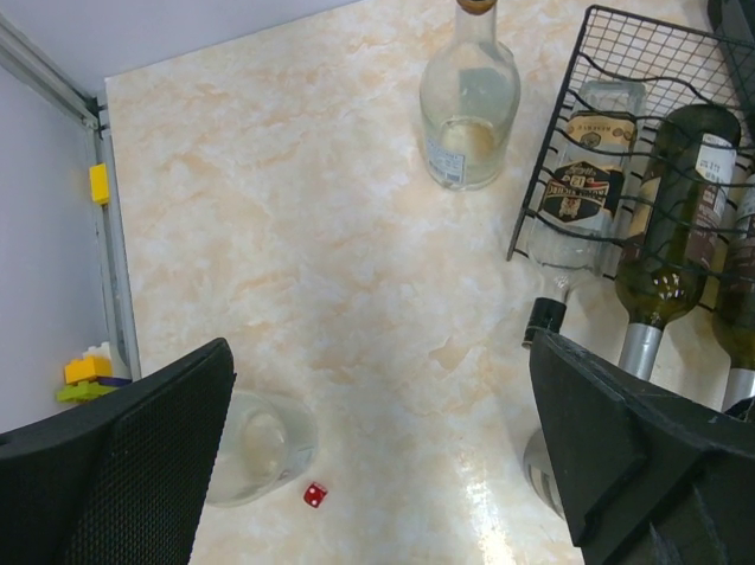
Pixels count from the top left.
Would the horizontal pixel coordinate of the centre be larger than that of the wine bottle at x=663, y=268? Answer in JSON.
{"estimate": "no"}
In a per-half count of items, which half's total, left or right, does the black bottle cap at x=548, y=309 not add to? Answer in JSON.
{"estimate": "left"}
Panning which way, left or right, would bring the black bottle cap at x=548, y=309 through the centre of the view before it exits? Answer in JSON.
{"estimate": "right"}
